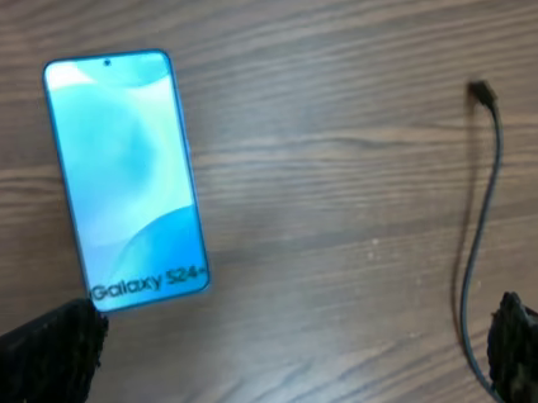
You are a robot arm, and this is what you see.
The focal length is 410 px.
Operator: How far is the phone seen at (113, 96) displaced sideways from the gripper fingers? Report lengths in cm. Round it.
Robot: I'd say 12 centimetres to the left.
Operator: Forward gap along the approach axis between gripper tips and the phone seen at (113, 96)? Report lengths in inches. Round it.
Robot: Something like 7 inches.
